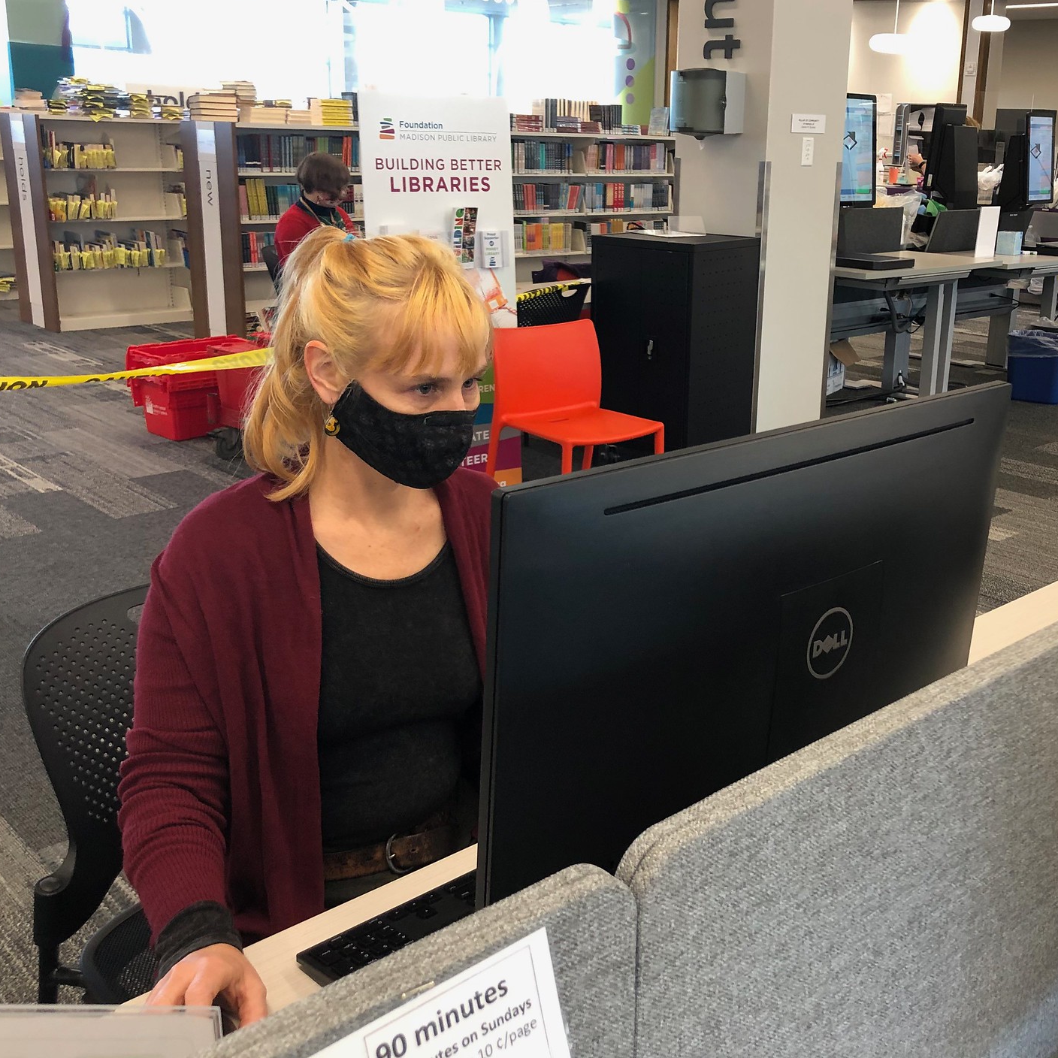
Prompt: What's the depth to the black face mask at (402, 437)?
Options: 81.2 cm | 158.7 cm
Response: 158.7 cm

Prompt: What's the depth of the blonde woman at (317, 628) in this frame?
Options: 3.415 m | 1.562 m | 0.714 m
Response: 1.562 m

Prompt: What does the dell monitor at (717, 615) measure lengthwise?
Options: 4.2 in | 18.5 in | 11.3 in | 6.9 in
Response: 18.5 in

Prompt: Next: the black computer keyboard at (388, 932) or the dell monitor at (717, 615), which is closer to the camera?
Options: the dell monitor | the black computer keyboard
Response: the dell monitor

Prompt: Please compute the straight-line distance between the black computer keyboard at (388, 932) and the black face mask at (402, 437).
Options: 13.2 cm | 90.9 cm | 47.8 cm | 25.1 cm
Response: 47.8 cm

